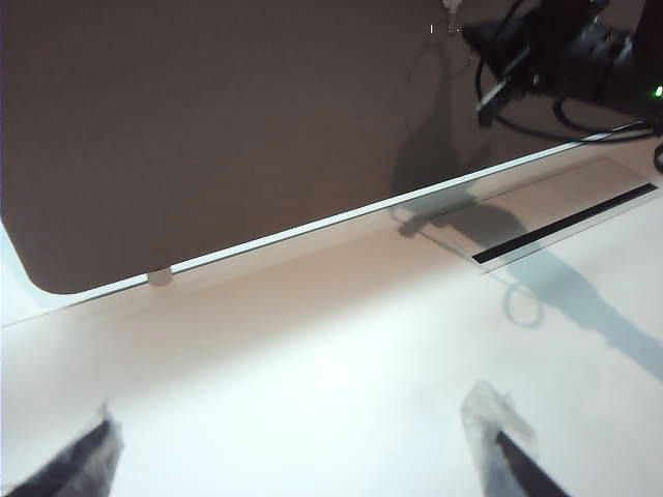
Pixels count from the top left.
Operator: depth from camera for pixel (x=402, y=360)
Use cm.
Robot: 42.5 cm
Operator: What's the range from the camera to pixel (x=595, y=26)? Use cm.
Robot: 36.1 cm
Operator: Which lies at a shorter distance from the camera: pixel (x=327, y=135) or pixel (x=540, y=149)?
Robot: pixel (x=327, y=135)
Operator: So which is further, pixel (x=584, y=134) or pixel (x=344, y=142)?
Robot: pixel (x=584, y=134)
